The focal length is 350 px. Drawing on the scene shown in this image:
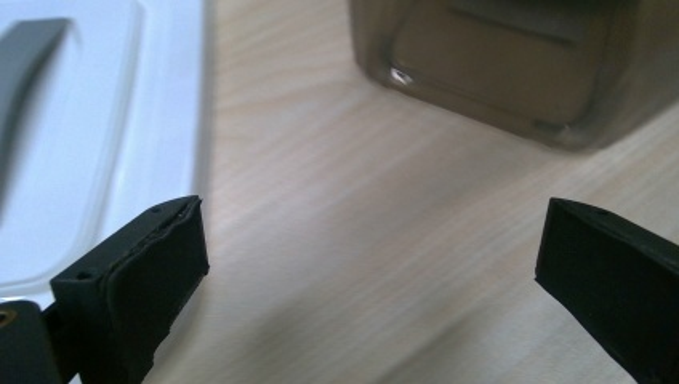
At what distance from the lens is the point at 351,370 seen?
11.2 cm

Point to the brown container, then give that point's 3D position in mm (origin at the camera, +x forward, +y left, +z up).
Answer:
[511,72], at (169, -84, 58)

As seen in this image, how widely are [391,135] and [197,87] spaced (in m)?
0.095

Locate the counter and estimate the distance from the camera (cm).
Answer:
(337,232), 13.4 cm

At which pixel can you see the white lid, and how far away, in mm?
(120, 136), 157 mm

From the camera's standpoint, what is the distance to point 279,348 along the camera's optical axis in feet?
0.379

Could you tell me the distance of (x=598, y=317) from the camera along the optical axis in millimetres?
73

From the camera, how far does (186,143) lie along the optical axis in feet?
0.503

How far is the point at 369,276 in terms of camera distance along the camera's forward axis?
126mm

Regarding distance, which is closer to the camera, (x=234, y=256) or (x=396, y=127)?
(x=234, y=256)

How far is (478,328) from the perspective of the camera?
0.384 ft

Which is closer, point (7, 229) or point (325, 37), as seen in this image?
point (7, 229)

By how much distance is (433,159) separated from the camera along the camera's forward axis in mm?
150

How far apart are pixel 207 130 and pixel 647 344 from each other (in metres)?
0.162

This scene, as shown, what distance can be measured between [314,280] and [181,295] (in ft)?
0.186

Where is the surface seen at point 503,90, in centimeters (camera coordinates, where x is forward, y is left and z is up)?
(16.3, -7.7, 4.8)

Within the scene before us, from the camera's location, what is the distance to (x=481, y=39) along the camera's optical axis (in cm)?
18.3

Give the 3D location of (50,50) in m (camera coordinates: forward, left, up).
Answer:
(0.171, 0.143, 0.070)

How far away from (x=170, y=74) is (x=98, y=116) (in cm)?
3.8

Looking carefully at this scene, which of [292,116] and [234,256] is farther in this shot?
[292,116]
